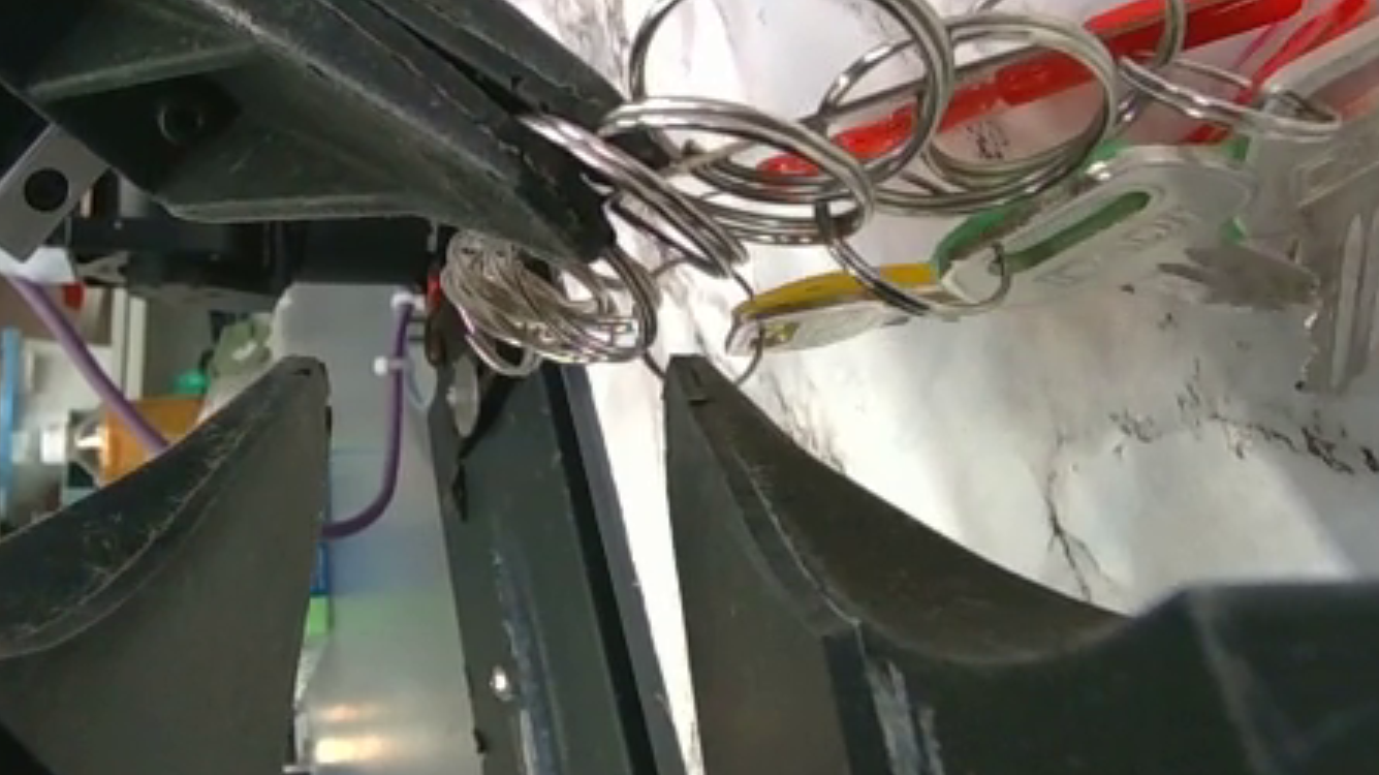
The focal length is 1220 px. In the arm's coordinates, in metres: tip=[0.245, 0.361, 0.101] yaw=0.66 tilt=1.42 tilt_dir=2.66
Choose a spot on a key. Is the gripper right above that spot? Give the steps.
Key: at (1327, 196)
Spot straight below the gripper: (1064, 398)
Error right in the picture ≈ 0.053 m
Error up in the picture ≈ 0.016 m
Picture right, in the arm's axes = (cos(yaw), sin(yaw)) = (cos(0.66), sin(0.66)) = (0.790, 0.613)
Picture up, in the arm's axes = (-sin(yaw), cos(yaw)) = (-0.613, 0.790)
Move = error right * picture right + error up * picture up = 0.053 * (0.790, 0.613) + 0.016 * (-0.613, 0.790) = (0.032, 0.045) m
Goal = tip + move = (0.245, 0.361) + (0.032, 0.045) = (0.277, 0.406) m
Distance to move = sqrt(0.032^2 + 0.045^2) = 0.055 m
Lined up (within 0.02 m)? 0.055 >= 0.02, so no
